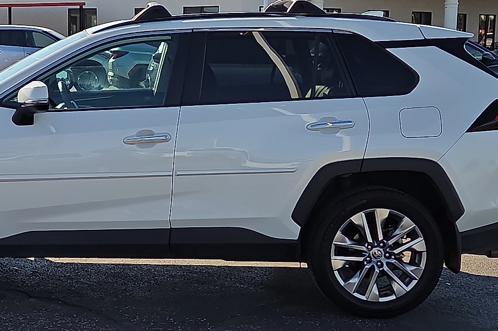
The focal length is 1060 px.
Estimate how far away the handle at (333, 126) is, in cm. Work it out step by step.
Edge pixels: (306, 126), (354, 124)
Real size ≈ 26.4 cm
Size in the image = √((354 - 306)² + (126 - 124)²) = 48 px
Distance from the camera = focal length · real size / size in the image = 1060 · 26.4 / 48 = 583.0 cm
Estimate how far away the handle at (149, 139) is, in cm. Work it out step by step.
Edge pixels: (123, 139), (171, 135)
Real size ≈ 26.1 cm
Size in the image = √((171 - 123)² + (139 - 135)²) = 48 px
Distance from the camera = focal length · real size / size in the image = 1060 · 26.1 / 48 = 576.4 cm
